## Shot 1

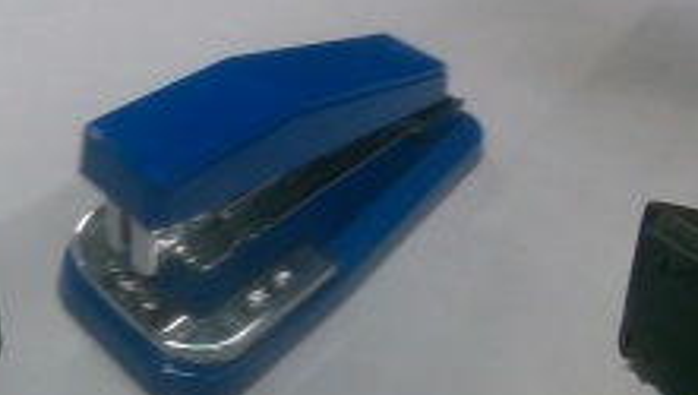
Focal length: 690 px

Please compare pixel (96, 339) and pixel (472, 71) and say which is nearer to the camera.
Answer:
pixel (96, 339)
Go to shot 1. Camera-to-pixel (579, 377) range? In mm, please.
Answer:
179 mm
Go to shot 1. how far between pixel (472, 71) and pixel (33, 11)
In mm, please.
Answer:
169 mm
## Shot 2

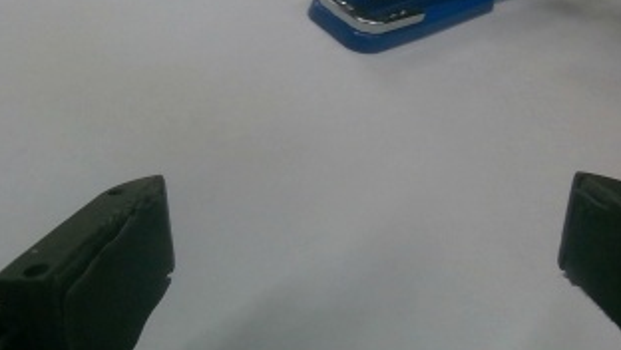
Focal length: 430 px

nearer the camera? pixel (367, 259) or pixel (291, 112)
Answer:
pixel (367, 259)
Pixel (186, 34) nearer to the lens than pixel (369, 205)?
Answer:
no
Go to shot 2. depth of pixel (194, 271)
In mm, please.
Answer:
143 mm
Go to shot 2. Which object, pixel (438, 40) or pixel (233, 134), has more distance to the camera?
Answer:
pixel (438, 40)
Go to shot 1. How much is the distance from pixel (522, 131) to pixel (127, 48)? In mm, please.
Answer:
142 mm
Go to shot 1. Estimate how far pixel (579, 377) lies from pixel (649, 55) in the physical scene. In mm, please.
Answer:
167 mm
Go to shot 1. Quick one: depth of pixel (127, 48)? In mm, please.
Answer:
241 mm
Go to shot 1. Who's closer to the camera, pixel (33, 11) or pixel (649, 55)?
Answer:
pixel (33, 11)
